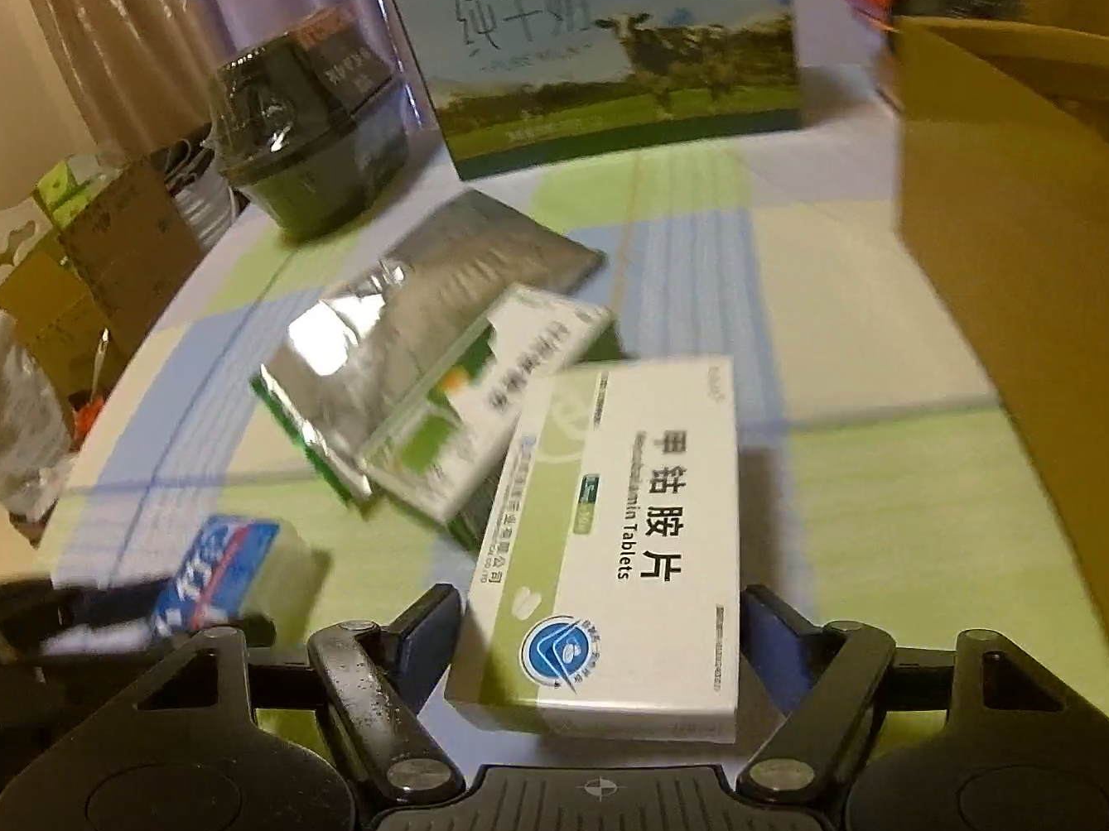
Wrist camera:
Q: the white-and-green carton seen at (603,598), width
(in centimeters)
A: 5.8 centimeters
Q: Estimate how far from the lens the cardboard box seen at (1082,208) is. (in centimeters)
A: 13.3 centimeters
